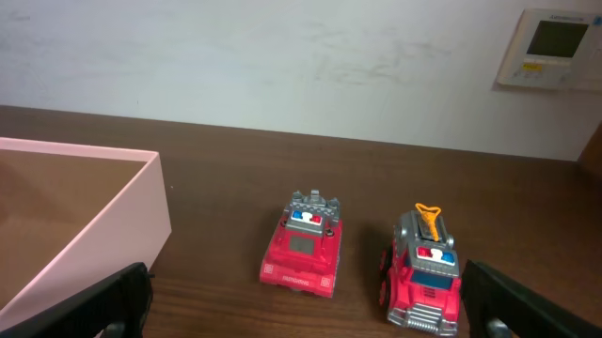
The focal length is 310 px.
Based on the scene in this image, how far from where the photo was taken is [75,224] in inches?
13.53

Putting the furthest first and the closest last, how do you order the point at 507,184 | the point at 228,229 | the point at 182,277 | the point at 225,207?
the point at 507,184, the point at 225,207, the point at 228,229, the point at 182,277

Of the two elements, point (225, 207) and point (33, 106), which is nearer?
point (225, 207)

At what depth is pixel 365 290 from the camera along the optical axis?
0.994 ft

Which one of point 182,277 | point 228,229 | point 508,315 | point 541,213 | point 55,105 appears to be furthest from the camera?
point 55,105

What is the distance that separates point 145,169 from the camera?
264 mm

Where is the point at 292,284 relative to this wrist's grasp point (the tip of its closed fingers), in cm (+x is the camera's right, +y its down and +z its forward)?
(-0.5, 7.1, 17.9)

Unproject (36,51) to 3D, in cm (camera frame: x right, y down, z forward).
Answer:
(-49.8, -22.2, 57.4)

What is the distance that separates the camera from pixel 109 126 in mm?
586

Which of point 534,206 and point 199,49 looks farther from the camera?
point 199,49

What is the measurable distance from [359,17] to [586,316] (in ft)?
1.61

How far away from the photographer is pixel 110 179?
1.027 ft

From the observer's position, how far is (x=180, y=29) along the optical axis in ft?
1.78

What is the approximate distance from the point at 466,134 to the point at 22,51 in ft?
2.87

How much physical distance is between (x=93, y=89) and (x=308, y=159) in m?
0.46

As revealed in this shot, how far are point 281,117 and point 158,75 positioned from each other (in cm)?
25.1

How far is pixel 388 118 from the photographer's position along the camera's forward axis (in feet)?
1.97

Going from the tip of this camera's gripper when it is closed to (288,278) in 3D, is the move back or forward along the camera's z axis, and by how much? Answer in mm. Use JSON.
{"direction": "forward", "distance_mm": 178}

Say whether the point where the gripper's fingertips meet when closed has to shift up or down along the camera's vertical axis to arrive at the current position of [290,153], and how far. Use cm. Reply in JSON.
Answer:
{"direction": "up", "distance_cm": 6.1}

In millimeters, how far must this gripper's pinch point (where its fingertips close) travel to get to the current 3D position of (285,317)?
201

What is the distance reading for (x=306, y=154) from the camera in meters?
0.55

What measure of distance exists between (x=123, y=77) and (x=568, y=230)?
2.560ft

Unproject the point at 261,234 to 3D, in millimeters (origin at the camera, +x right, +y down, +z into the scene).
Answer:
(-43, 79, 361)

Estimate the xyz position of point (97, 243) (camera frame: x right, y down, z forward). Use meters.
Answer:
(-0.130, 0.049, 0.195)

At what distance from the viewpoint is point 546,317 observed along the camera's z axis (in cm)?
6.1
